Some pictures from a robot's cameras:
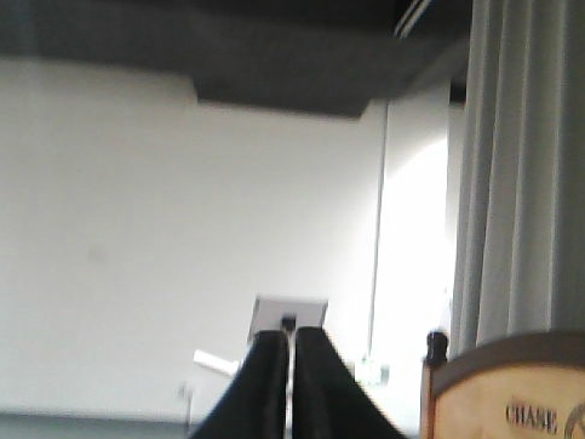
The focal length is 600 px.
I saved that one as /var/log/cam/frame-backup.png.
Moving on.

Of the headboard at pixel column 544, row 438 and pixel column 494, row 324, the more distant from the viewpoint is pixel column 494, row 324.
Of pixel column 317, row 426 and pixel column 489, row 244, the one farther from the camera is pixel column 489, row 244.
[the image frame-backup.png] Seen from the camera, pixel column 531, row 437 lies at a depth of 1.1 metres.
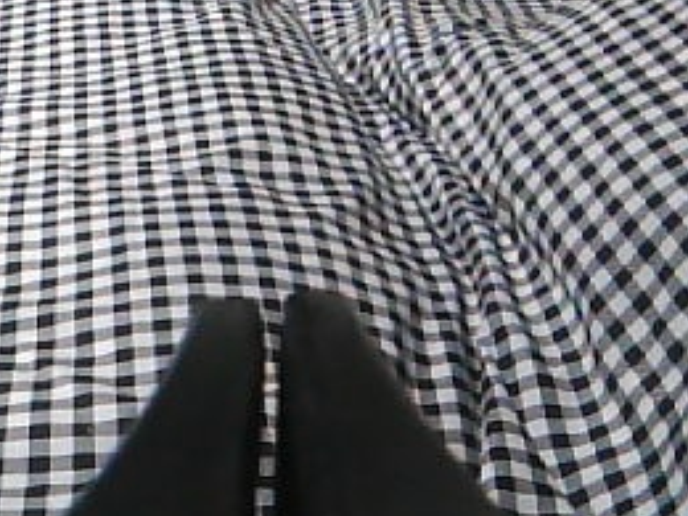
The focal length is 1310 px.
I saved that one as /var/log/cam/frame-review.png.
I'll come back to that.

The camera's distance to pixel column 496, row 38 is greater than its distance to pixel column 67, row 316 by 0.3 metres.
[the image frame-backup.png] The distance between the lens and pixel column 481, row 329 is 1.4 metres.
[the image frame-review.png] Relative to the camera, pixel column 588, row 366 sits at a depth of 0.8 metres.
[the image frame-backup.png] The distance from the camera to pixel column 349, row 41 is 2.8 metres.
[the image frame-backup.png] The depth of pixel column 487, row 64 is 1.6 metres.
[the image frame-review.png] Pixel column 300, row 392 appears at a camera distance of 0.1 metres.
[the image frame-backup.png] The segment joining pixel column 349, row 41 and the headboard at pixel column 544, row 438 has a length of 2.2 metres.
